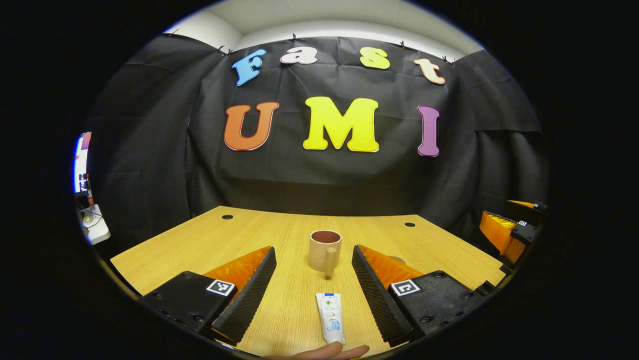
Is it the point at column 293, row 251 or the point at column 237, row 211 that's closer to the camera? The point at column 293, row 251.
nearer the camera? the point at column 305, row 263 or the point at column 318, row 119 The point at column 305, row 263.
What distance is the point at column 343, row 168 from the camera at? 67.1 cm.
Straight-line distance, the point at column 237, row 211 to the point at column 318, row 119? 60.7 cm.
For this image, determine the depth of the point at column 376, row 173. 66.9 cm.
